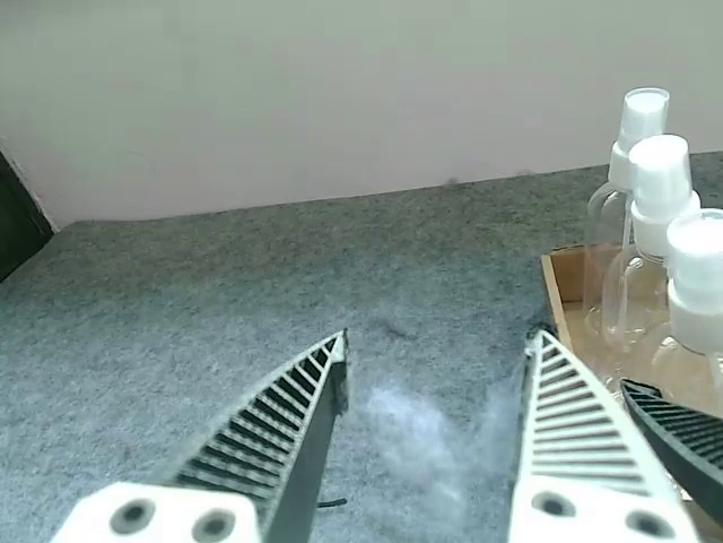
deeper object, the point at (x=505, y=204) vs the point at (x=220, y=347) ... The point at (x=505, y=204).
depth order the point at (x=202, y=249) vs the point at (x=446, y=39) - farther ... The point at (x=202, y=249).
the point at (x=532, y=321) range from camera ... 12.7 inches.
the point at (x=557, y=72) distance to camera ... 15.9 inches.
sensor-to-point at (x=171, y=273) distance ... 18.1 inches.
the point at (x=220, y=347) to the point at (x=505, y=204) dist ... 10.1 inches.
the point at (x=446, y=39) distance from the point at (x=171, y=273) ... 12.1 inches.
